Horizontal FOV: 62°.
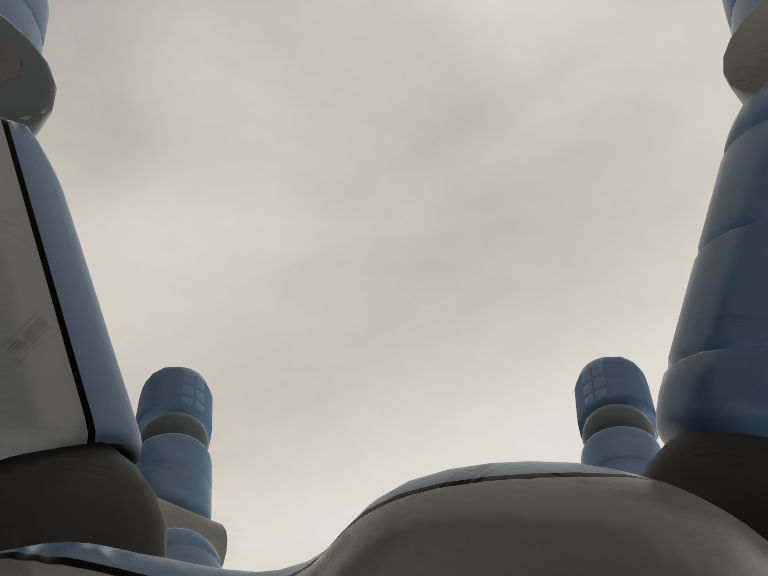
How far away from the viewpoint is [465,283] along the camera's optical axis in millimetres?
317

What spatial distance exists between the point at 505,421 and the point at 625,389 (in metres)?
0.23

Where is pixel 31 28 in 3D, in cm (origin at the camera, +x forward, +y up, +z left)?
(8.5, 3.4, 4.7)

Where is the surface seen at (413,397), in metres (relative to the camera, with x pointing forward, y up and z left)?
(0.379, -0.065, -0.018)

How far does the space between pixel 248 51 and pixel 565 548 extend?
229mm

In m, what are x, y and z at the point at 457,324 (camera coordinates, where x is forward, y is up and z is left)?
(0.337, -0.019, -0.039)

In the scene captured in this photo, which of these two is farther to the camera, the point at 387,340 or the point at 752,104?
the point at 387,340

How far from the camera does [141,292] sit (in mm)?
308

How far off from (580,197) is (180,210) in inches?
6.92

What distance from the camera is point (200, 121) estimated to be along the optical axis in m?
0.25

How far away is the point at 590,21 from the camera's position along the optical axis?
23.0 centimetres

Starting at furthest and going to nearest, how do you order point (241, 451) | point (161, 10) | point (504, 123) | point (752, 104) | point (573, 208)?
point (241, 451)
point (573, 208)
point (504, 123)
point (161, 10)
point (752, 104)

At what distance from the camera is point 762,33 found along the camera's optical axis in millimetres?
74

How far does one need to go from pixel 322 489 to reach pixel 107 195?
0.865 ft

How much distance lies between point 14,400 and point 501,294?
0.29 metres

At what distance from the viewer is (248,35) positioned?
0.742 ft

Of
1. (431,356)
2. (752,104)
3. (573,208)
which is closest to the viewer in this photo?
(752,104)

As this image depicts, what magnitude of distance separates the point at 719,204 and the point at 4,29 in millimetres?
84

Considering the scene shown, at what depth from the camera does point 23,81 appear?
0.07 meters

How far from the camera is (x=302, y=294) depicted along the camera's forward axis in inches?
12.41

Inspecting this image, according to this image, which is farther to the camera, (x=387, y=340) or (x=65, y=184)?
(x=387, y=340)

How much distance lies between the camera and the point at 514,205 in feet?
0.94

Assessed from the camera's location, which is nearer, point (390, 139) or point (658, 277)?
point (390, 139)
